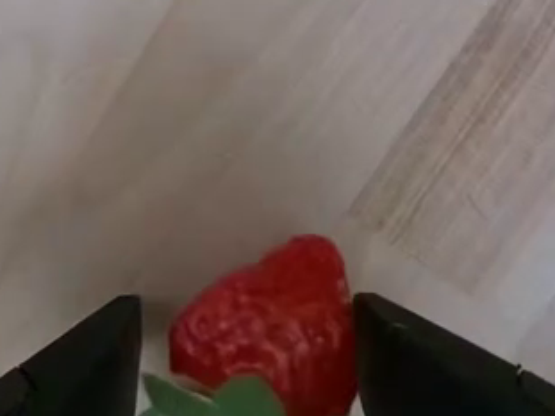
measured depth of the red toy strawberry at [268, 343]	90 mm
direct distance pixel [195, 341]–pixel [86, 352]	20 mm
est. distance pixel [209, 293] to the red toy strawberry at [268, 343]	13 mm
estimated depth of pixel [195, 341]	91 mm
distance camera to pixel [552, 97]	112 mm
estimated depth of pixel [86, 352]	76 mm
more distant of pixel [486, 213] / pixel [216, 299]	pixel [486, 213]
